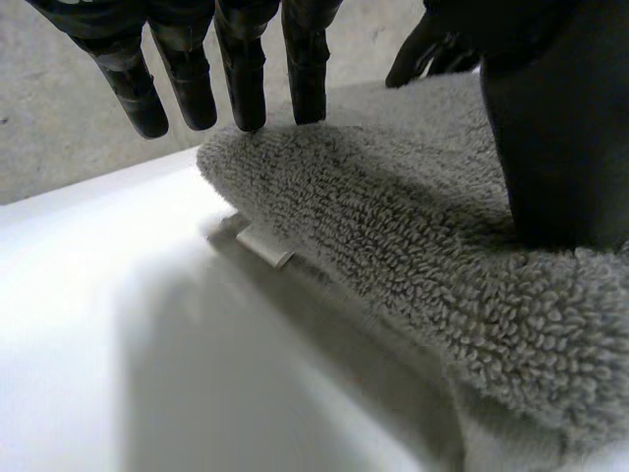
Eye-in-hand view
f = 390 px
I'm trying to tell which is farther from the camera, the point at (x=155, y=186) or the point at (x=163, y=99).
point at (x=163, y=99)
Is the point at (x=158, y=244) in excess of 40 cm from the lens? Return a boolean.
false
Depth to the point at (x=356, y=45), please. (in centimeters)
71.7
